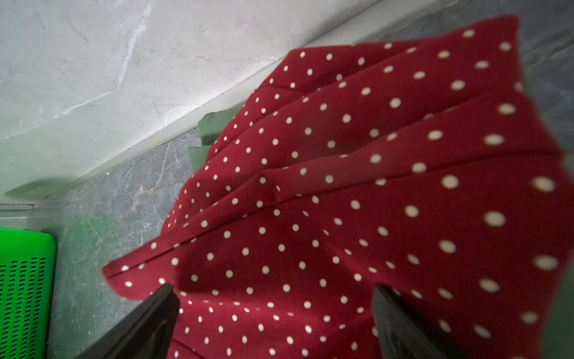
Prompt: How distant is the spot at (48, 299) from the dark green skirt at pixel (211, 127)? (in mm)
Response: 501

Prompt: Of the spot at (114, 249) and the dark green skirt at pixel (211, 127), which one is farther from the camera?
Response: spot at (114, 249)

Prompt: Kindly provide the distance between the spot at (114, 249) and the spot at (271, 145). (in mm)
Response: 300

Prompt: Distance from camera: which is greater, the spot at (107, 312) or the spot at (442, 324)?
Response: spot at (107, 312)

